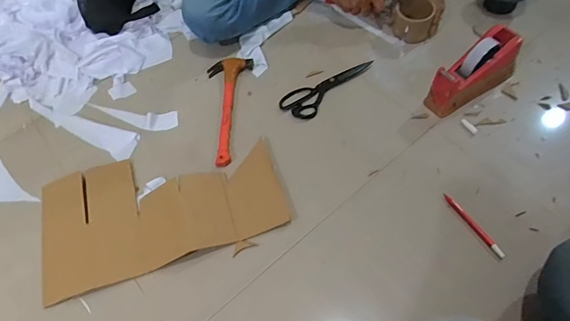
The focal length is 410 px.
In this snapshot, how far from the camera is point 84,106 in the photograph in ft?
2.999

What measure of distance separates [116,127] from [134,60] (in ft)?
0.584

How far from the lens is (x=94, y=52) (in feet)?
3.175

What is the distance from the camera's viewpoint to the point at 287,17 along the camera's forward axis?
1.044m

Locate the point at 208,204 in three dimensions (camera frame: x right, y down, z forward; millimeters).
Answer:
(-139, 80, 744)

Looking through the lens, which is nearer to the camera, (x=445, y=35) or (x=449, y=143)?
(x=449, y=143)

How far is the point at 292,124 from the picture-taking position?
87.0 cm

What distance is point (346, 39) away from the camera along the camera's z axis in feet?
3.148

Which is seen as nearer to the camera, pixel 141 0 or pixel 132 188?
pixel 132 188

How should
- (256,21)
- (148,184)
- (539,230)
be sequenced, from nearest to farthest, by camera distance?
1. (539,230)
2. (148,184)
3. (256,21)

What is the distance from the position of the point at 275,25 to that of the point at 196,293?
2.275ft

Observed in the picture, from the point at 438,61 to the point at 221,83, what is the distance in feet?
2.302

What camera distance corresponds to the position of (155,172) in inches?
32.02

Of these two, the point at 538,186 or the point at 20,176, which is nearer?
the point at 538,186

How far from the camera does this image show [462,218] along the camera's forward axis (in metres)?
0.696

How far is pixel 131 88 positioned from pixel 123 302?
0.474m

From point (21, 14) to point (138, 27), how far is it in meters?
0.317

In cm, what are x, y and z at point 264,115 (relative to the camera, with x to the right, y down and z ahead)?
(-4.3, -9.6, 86.7)

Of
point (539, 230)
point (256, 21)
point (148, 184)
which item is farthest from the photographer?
point (256, 21)

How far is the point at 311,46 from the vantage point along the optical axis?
0.992 m

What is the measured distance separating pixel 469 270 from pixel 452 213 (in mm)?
96

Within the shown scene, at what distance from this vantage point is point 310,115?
85.5cm

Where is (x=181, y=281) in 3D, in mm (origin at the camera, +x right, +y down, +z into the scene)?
(-173, 202, 684)
